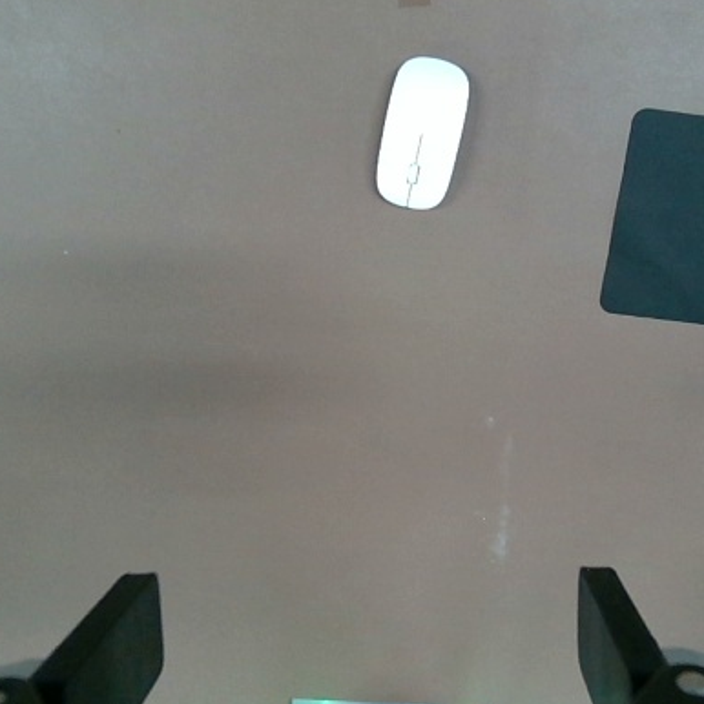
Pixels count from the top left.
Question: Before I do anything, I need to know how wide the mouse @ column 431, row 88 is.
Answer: 58 mm

